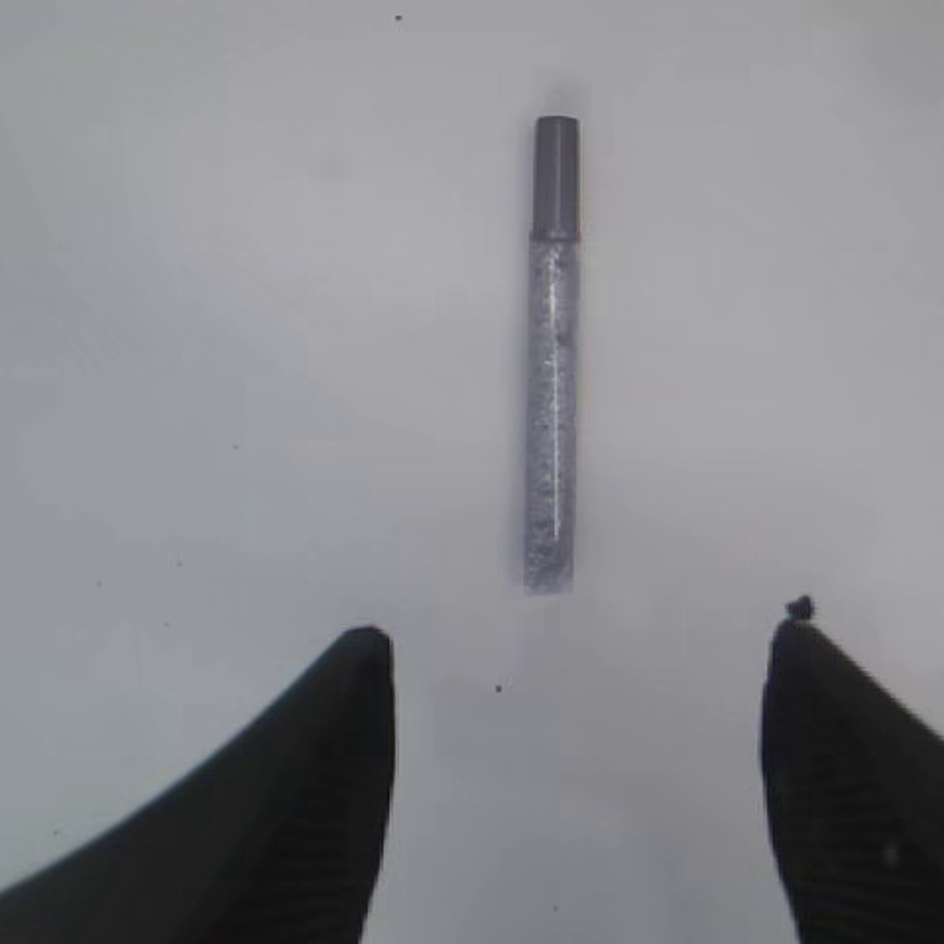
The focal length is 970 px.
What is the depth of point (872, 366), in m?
0.281
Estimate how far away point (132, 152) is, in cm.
25.5
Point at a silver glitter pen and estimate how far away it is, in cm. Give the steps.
Pixel: (553, 236)
Edge pixels: (548, 593), (557, 117)
Size in the image = √((557 - 548)² + (593 - 117)²) = 476 px
True size ≈ 12.9 cm
Depth = focal length × true size / size in the image = 970 × 12.9 / 476 = 26.3 cm
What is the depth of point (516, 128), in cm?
26.5
